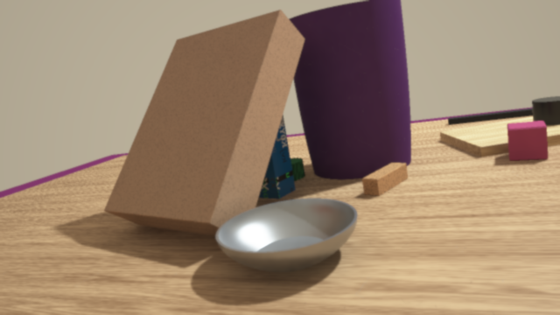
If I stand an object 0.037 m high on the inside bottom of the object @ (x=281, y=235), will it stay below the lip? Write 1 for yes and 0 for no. 0
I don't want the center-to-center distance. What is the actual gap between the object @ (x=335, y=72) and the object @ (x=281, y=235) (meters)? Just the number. 0.134
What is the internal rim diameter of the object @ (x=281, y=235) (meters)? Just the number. 0.094
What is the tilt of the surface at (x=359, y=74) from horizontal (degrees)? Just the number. 89
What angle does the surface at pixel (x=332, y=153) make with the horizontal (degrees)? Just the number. 85
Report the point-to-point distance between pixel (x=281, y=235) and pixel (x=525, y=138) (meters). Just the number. 0.271
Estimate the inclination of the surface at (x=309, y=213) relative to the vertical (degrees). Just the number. 39
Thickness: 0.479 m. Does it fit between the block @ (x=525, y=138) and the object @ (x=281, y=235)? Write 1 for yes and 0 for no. 0
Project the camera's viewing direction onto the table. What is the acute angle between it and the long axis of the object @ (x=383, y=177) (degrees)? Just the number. 45
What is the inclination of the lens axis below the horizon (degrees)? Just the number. 11
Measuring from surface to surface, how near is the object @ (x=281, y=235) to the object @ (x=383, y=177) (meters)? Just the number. 0.081
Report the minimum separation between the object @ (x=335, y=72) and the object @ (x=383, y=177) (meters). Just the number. 0.017
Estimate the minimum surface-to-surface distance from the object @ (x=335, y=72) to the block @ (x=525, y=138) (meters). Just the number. 0.097
